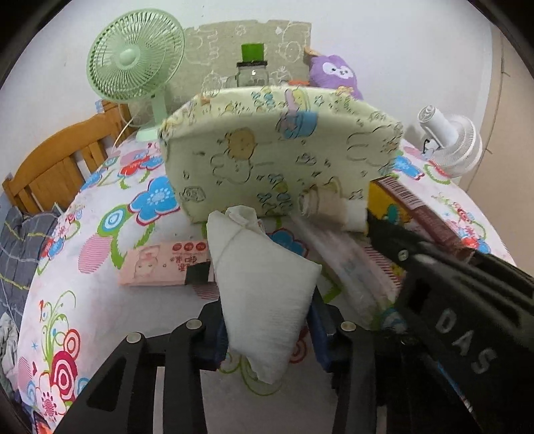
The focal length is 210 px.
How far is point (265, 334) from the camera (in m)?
0.086
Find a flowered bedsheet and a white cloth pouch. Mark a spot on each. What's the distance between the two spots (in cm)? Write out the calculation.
Flowered bedsheet: pixel (100, 300), depth ≈ 13.2 cm
White cloth pouch: pixel (263, 293), depth ≈ 9.2 cm
Difference in the image plane ≈ 15.4 cm
Depth difference = 13.2 - 9.2 = 4.0 cm
Total distance = √(difference in the image plane² + depth difference²) = √(15.4² + 4.0²) = 15.9 cm
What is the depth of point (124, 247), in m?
0.173
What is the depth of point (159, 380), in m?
0.096
